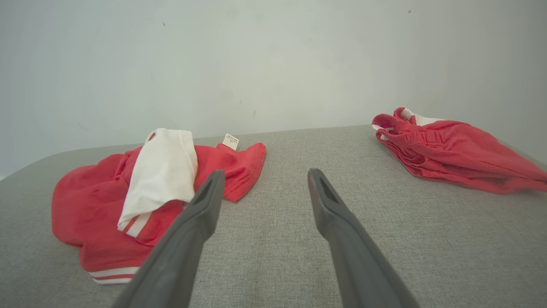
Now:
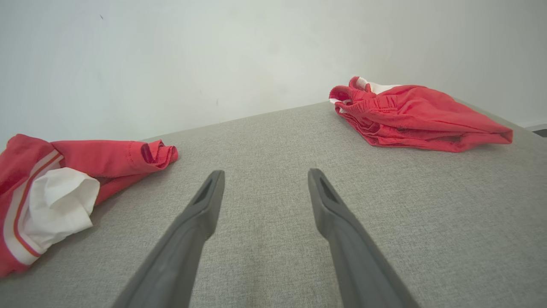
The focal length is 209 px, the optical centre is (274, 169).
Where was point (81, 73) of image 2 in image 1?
[138, 73]
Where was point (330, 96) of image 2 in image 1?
[374, 122]
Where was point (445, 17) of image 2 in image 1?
[492, 56]
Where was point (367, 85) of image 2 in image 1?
[412, 117]
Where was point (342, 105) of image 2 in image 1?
[386, 133]
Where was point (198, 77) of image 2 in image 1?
[242, 88]
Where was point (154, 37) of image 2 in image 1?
[209, 48]
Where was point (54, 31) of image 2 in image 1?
[120, 32]
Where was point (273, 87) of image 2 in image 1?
[312, 105]
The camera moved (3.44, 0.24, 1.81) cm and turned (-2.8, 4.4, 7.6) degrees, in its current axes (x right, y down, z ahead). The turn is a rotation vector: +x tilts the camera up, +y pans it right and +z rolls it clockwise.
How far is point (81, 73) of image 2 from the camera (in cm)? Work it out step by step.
Match in image 1: (138, 73)
Lens distortion: too large to triangulate
Depth ~ 50.1 cm
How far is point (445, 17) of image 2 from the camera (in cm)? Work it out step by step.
Match in image 1: (492, 56)
Lens distortion: too large to triangulate
Depth ~ 47.0 cm
